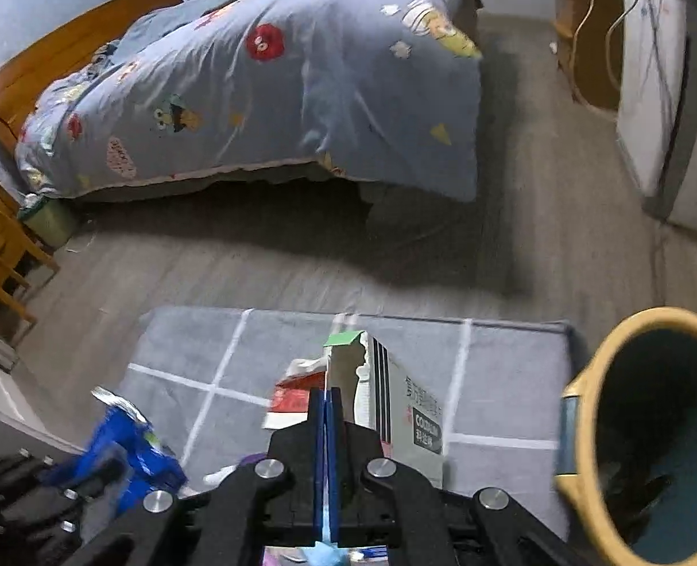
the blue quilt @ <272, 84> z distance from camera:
54.7 centimetres.
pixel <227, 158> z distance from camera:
70.9 centimetres.
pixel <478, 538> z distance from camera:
5.9 centimetres.
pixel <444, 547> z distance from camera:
5.0 centimetres.
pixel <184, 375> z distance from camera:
37.6 centimetres.
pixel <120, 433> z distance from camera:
18.7 centimetres.
